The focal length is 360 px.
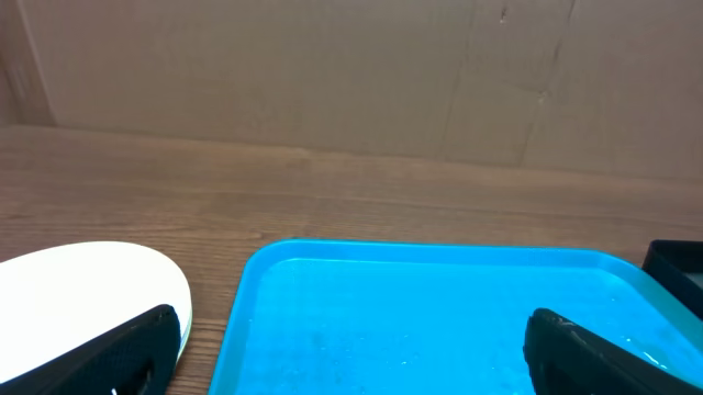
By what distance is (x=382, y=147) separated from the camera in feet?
2.020

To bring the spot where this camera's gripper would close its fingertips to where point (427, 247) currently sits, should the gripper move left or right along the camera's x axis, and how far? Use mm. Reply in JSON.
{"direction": "right", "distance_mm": 79}

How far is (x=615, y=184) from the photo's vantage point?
0.594 m

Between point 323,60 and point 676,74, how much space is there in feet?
1.839

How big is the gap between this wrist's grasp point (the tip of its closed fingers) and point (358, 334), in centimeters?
20.8

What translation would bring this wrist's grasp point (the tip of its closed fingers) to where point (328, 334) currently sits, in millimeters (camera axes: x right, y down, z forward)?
(-19, 75, 191)

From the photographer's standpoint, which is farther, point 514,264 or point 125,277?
point 514,264

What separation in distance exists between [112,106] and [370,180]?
0.438 m

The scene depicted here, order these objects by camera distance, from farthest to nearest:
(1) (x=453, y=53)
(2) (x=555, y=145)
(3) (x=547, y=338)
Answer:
(2) (x=555, y=145)
(1) (x=453, y=53)
(3) (x=547, y=338)

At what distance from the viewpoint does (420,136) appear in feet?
1.993

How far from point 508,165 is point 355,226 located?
13.80 inches

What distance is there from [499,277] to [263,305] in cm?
23.5

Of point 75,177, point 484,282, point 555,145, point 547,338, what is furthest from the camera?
point 555,145

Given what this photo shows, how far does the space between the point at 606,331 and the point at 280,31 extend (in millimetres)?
537

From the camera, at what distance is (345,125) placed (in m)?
0.596

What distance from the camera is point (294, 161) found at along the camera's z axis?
0.556m

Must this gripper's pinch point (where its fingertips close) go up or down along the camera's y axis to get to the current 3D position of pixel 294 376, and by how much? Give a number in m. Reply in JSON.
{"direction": "down", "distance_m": 0.093}

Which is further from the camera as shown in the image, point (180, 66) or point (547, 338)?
point (180, 66)

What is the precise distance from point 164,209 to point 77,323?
17.0 cm

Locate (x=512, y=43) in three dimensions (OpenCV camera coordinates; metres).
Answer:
(0.240, -0.235, 0.536)

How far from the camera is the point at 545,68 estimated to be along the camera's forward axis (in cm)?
55.5

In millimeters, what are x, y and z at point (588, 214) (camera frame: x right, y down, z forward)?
(331, 23, 500)

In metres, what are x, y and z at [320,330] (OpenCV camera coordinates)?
(-0.027, 0.107, 0.287)

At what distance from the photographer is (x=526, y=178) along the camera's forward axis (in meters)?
0.587

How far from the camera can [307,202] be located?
0.458m

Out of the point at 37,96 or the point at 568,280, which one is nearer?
the point at 568,280

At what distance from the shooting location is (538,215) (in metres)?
0.484
